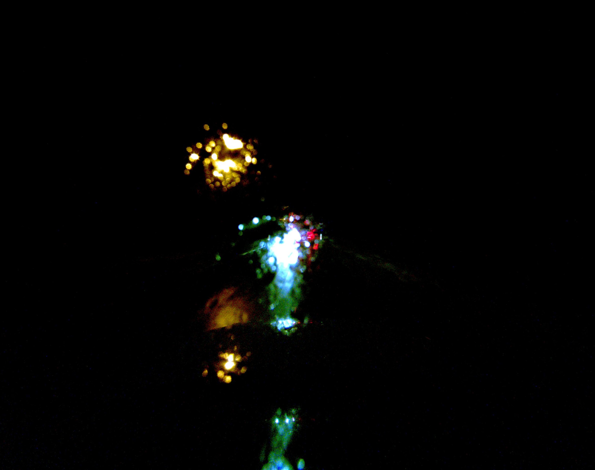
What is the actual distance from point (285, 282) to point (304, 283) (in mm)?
593

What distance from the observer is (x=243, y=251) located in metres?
17.9

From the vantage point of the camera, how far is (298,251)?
25346 millimetres

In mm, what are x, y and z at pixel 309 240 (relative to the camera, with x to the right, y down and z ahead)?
(888, 791, 25417)

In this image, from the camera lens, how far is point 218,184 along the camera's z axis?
15.6 metres

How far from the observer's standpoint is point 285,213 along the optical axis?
71.7 m

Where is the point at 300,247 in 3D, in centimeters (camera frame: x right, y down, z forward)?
(-11, 150, 2534)

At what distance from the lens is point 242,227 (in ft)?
174

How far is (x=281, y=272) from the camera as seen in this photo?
878 cm

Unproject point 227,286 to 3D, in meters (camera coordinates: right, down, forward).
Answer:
(-2.19, 1.55, 6.61)

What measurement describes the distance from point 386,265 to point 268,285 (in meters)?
5.30

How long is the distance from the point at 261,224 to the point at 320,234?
35.8 feet

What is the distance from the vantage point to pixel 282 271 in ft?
29.6

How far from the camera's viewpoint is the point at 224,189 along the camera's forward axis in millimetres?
52578

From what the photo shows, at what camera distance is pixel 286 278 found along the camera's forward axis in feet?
25.1
